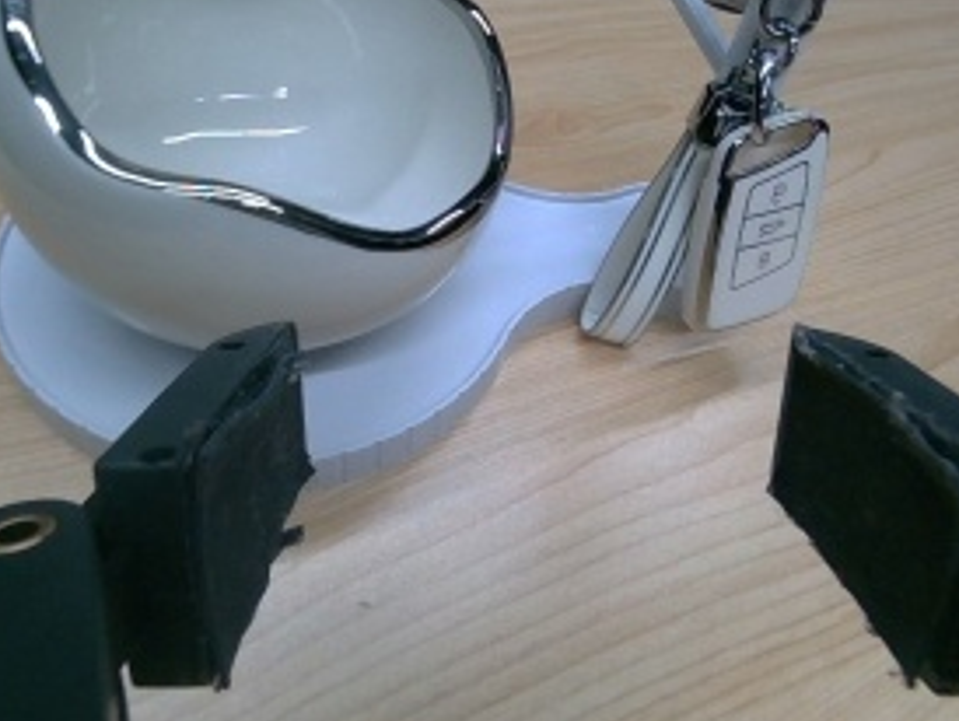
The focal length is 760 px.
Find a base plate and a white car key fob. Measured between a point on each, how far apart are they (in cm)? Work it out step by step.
Base plate: pixel (400, 379), depth ≈ 22.7 cm
White car key fob: pixel (754, 218), depth ≈ 22.5 cm
Gap in the image plane ≈ 11.5 cm
Depth gap = 22.7 − 22.5 = 0.2 cm
Total distance = √(gap in the image plane² + depth gap²) = √(11.5² + 0.2²) = 11.5 cm
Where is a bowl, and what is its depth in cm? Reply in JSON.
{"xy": [239, 82], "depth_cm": 24.0}
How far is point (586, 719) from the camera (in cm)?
18.6
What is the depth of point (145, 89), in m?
0.23
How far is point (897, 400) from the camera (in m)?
0.08
